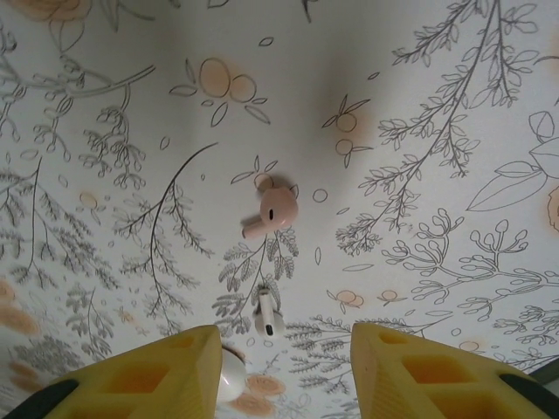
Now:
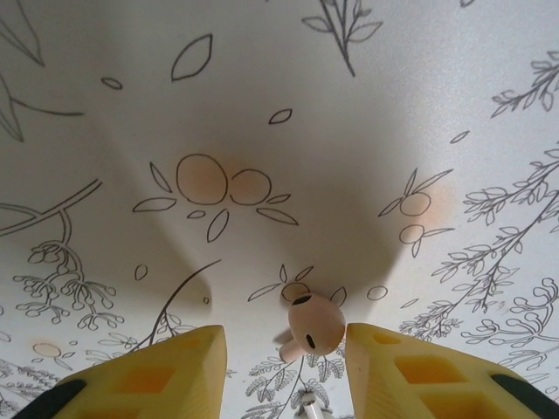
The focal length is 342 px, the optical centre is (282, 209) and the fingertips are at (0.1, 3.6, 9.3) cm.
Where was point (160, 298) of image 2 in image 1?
[172, 169]
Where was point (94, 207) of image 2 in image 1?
[147, 85]
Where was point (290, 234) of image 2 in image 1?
[264, 130]
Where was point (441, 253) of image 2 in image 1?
[364, 168]
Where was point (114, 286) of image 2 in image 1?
[145, 152]
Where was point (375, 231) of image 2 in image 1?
[319, 139]
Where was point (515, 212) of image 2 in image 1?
[413, 143]
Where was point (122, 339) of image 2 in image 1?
[140, 201]
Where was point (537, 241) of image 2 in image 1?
[431, 171]
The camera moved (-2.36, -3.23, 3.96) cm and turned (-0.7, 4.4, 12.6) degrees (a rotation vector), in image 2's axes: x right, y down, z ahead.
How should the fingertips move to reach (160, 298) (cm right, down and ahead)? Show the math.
Match in image 1: (172, 169)
Lens distortion: small
With the camera's turn undone = (172, 169) rotated by (0.7, -4.4, -12.6) degrees = (135, 192)
Parallax in y = 192 - 298 = -106 px
Pixels from centre = 192 - 209 = -17 px
Depth = (focal length · move down - pixels from centre · move ahead) / parallax = (342 · (-3.23) - (-17) · 3.96) / (-106) = (-1104.66 - (-67.32)) / (-106) = -1037.34 / (-106) = 9.8 cm
Right of the camera = (x - centre x) · depth / focal length = (160 - 282) · 9.8 / 342 = -3.5 cm
Down from the camera = (y - centre y) · depth / focal length = (298 - 209) · 9.8 / 342 = 2.6 cm
From the fingertips = (right, down, depth) - fingertips = (-3.5, 2.6, 9.8) - (0.1, 3.6, 9.3) = (-3.6, -1.0, 0.5) cm
Between the fingers? maybe
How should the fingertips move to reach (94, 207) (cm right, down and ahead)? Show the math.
Match in image 1: (147, 85)
Lens distortion: small
With the camera's turn undone = (147, 85) rotated by (0.7, -4.4, -12.6) degrees = (90, 112)
Parallax in y = 112 - 207 = -95 px
Pixels from centre = 112 - 209 = -97 px
Depth = (focal length · move down - pixels from centre · move ahead) / parallax = (342 · (-3.23) - (-97) · 3.96) / (-95) = (-1104.66 - (-384.12)) / (-95) = -720.54 / (-95) = 7.6 cm
Right of the camera = (x - centre x) · depth / focal length = (94 - 282) · 7.6 / 342 = -4.2 cm
Down from the camera = (y - centre y) · depth / focal length = (207 - 209) · 7.6 / 342 = 0.0 cm
From the fingertips = (right, down, depth) - fingertips = (-4.2, 0.0, 7.6) - (0.1, 3.6, 9.3) = (-4.3, -3.6, -1.7) cm
Between the fingers? no
